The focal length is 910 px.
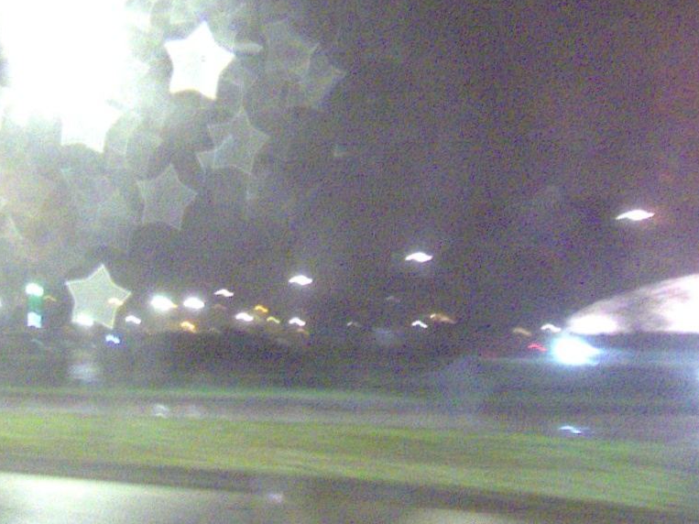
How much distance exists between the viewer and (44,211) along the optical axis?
29365 millimetres

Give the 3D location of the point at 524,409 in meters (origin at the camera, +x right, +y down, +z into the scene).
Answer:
(3.86, 3.27, 21.95)

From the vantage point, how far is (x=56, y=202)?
29.6m

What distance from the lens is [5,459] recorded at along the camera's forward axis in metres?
9.12

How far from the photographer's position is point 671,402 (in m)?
23.5

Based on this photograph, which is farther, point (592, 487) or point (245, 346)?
point (245, 346)

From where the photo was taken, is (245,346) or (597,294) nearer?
(245,346)

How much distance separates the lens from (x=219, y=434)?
11795 millimetres

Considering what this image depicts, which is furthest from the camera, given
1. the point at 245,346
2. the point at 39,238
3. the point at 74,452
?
the point at 245,346

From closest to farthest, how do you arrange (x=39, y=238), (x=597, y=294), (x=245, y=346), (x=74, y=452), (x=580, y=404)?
(x=74, y=452) < (x=580, y=404) < (x=39, y=238) < (x=245, y=346) < (x=597, y=294)

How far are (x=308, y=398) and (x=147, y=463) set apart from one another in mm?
16635

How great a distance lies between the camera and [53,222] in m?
28.1

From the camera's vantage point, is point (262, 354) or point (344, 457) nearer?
point (344, 457)

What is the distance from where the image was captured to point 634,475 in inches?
349

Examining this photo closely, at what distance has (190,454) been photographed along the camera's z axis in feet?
31.7

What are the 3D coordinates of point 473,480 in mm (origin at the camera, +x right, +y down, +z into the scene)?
(1034, 1834, 8190)

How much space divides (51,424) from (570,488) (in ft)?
27.0

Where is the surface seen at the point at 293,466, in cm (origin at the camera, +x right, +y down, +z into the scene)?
(-54, 189, 868)

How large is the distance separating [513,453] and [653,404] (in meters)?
13.3

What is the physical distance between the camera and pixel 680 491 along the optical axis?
8.14 meters

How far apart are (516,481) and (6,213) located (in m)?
25.2

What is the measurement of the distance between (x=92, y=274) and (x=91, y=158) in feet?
11.5

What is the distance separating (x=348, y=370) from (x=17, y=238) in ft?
39.7
